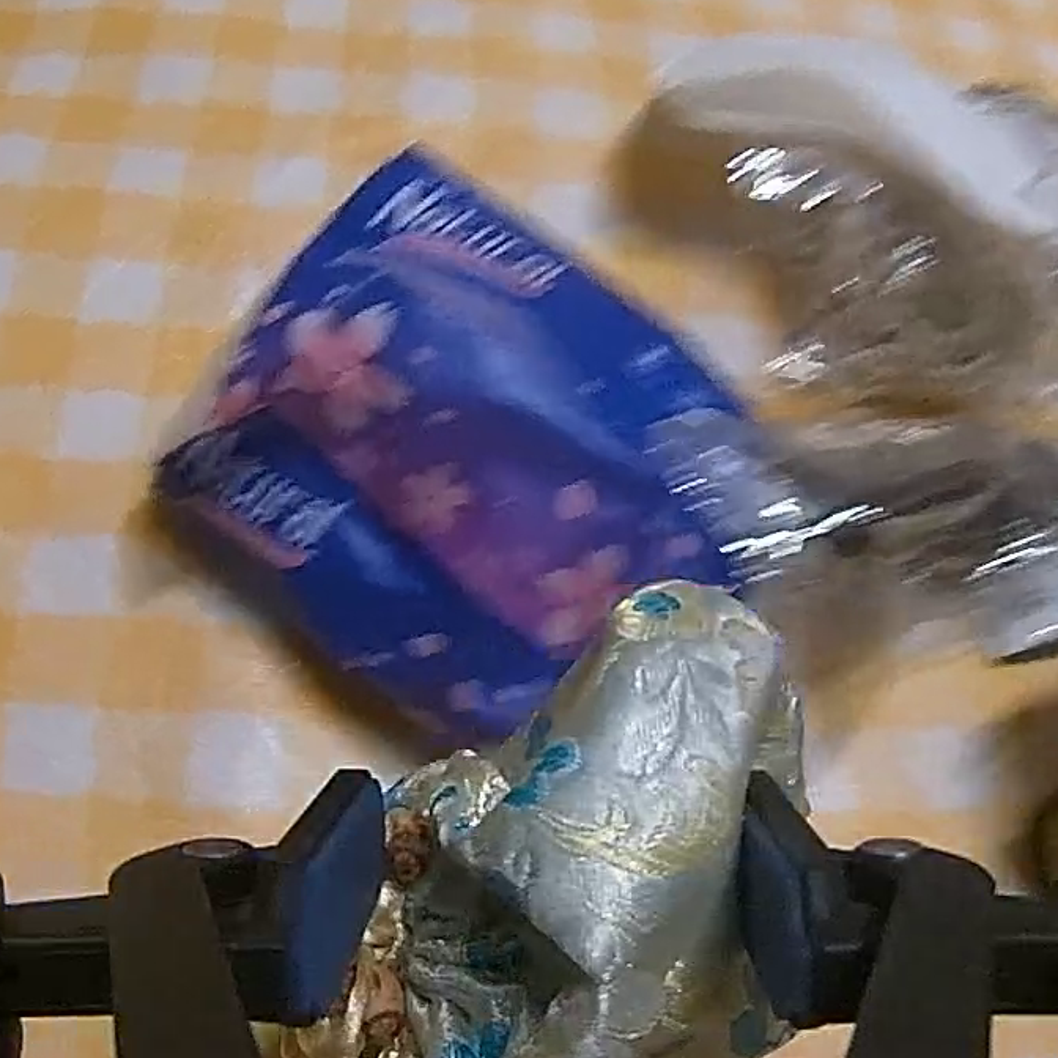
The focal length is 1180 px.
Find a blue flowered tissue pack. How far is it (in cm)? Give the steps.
Pixel: (438, 458)
Edges: (330, 658), (613, 292)
Size in pixels = √((613 - 330)² + (658 - 292)²) = 463 px
Real size ≈ 9.3 cm
Distance from the camera = focal length · real size / size in pixels = 1180 · 9.3 / 463 = 23.7 cm
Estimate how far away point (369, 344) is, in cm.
21.7
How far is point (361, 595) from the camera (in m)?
0.224
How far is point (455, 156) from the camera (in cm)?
32.0
